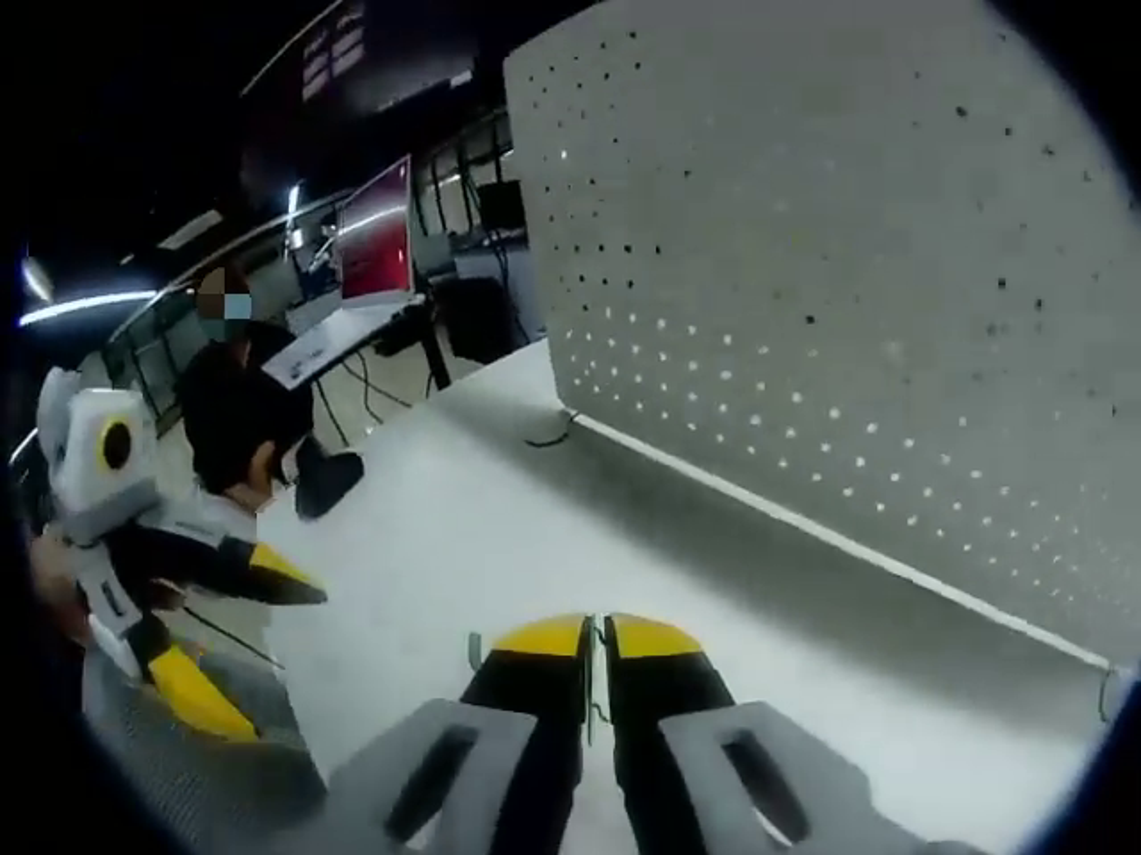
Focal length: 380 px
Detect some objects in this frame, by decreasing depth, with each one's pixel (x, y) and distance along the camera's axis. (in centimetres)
1. black office chair: [475, 312], 245.4 cm
2. red monitor: [373, 250], 53.8 cm
3. white desk: [343, 332], 51.0 cm
4. white desk: [603, 476], 32.8 cm

